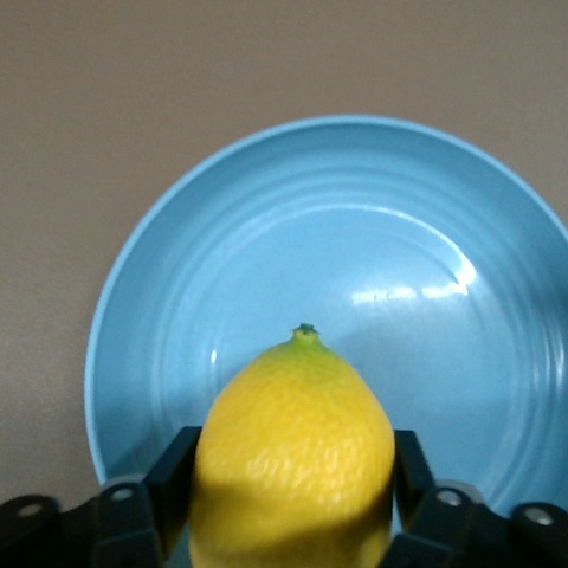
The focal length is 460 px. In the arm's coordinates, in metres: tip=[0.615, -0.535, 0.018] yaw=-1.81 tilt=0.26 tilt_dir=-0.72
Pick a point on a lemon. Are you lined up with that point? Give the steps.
Lemon: at (295, 458)
Where the gripper would land: (297, 462)
Error right in the image ≈ -0.003 m
Error up in the image ≈ 0.013 m
Image right, in the arm's axes = (cos(yaw), sin(yaw)) = (cos(-1.81), sin(-1.81)) = (-0.237, -0.972)
Image up, in the arm's axes = (-sin(yaw), cos(yaw)) = (0.972, -0.237)
Move = error right * image right + error up * image up = -0.003 * (-0.237, -0.972) + 0.013 * (0.972, -0.237) = (0.013, 0.000) m
Target = tip + move = (0.615, -0.535) + (0.013, 0.000) = (0.628, -0.535) m
Distance to move = sqrt(0.013^2 + 0.000^2) = 0.013 m
Lined up (within 0.02 m)? 0.013 < 0.02, so yes
